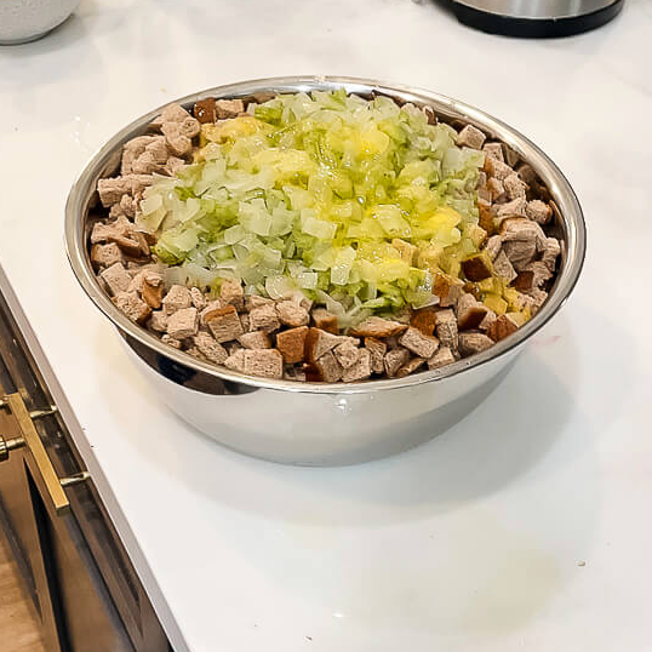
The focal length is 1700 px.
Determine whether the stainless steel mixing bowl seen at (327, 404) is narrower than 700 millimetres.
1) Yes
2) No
1
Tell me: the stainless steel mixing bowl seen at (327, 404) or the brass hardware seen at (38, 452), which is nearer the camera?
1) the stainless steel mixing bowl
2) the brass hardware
1
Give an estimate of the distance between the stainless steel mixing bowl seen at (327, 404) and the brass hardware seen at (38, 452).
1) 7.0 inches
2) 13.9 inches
2
